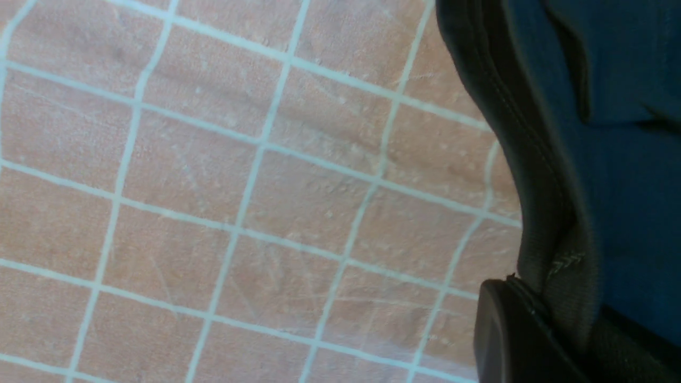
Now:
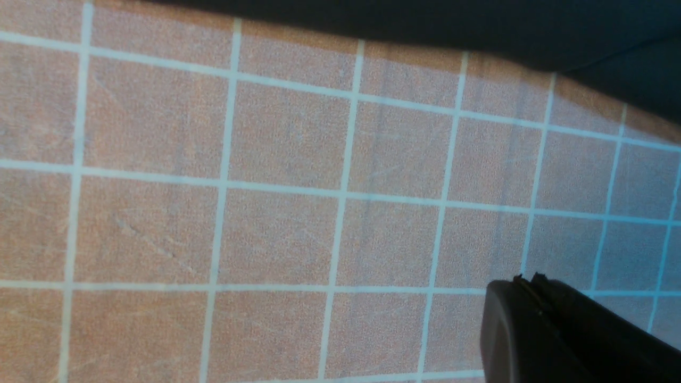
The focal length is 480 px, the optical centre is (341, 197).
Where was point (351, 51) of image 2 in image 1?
out of view
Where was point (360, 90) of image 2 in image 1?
out of view
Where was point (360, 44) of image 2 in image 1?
out of view
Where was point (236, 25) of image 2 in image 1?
out of view
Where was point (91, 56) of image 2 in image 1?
out of view
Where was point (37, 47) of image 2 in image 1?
out of view
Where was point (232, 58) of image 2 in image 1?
out of view
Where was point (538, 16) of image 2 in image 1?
out of view
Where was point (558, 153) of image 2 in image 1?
out of view
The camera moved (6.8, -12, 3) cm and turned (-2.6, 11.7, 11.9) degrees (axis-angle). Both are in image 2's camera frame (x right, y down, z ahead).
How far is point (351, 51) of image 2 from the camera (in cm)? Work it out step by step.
Same point in image 1: out of view, so can't triangulate
Depth ~ 19.3 cm
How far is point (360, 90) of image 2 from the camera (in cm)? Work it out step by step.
Same point in image 1: out of view, so can't triangulate
Depth ~ 19.7 cm
